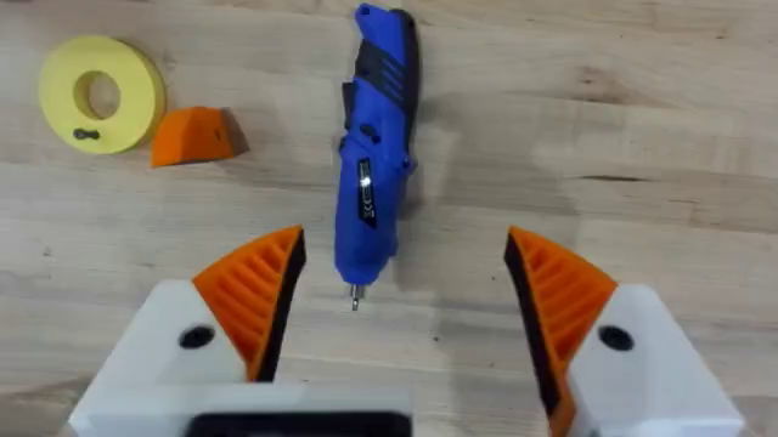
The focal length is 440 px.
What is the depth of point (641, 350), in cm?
9.9
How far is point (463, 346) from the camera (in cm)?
38.5
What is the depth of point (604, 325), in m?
0.106
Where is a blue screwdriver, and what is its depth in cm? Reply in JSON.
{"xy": [382, 89], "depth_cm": 31.4}
